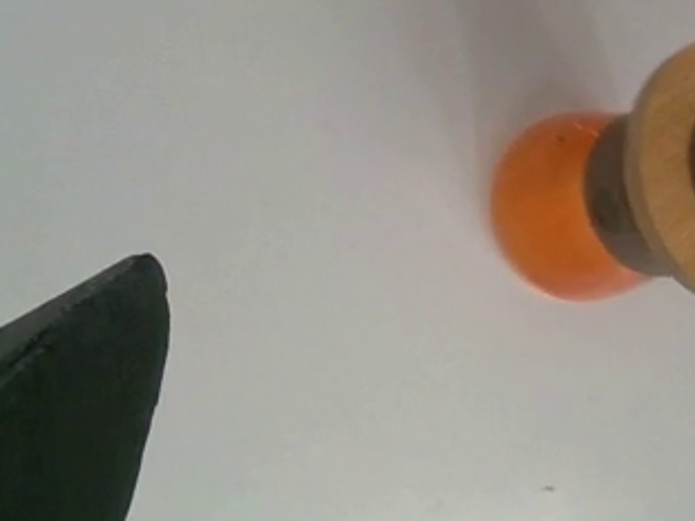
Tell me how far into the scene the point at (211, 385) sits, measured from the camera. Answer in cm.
~41.1 cm

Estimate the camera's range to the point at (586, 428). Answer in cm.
~45.8 cm

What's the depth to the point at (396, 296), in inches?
~17.1 in

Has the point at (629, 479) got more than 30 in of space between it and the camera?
no

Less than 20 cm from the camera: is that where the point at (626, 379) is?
no

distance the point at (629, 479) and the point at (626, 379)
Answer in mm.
~48 mm

